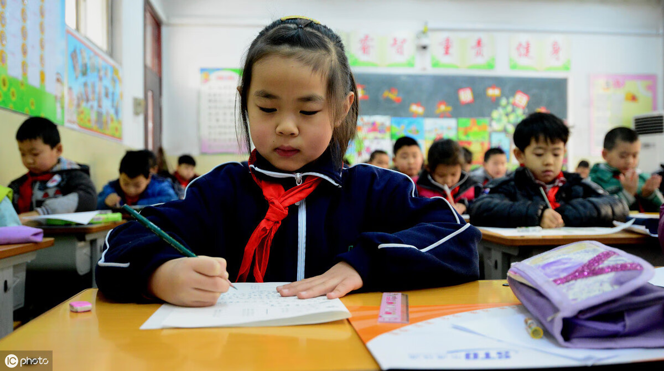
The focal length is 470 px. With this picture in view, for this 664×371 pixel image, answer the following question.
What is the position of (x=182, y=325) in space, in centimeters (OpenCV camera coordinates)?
(-17, 16, 54)

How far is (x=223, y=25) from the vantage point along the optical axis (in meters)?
5.56

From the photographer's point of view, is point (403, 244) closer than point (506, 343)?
No

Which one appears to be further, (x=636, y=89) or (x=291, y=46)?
(x=636, y=89)

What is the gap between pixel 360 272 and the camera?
2.46 ft

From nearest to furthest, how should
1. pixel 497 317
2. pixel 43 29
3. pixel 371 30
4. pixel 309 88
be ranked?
pixel 497 317 → pixel 309 88 → pixel 43 29 → pixel 371 30

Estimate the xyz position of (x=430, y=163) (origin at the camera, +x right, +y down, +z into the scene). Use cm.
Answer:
(67, -15, 322)

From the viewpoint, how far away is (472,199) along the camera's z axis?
3.25 metres

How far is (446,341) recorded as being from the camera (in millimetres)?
481

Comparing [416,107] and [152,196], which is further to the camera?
[416,107]

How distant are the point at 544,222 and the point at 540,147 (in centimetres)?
40

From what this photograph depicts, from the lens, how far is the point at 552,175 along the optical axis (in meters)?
2.21

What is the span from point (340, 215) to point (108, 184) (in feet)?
8.83

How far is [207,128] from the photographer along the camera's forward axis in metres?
5.54

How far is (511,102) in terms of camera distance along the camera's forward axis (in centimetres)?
583

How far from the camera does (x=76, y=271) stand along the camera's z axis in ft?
6.61

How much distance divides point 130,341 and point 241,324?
118 mm

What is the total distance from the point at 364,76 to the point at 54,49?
364 centimetres

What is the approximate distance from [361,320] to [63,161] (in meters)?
2.53

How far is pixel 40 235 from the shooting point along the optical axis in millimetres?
1448

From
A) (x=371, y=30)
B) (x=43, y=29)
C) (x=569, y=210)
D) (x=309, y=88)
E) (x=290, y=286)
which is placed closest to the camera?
(x=290, y=286)

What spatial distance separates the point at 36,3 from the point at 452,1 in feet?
15.3

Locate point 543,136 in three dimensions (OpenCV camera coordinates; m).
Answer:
(0.98, -0.23, 2.17)
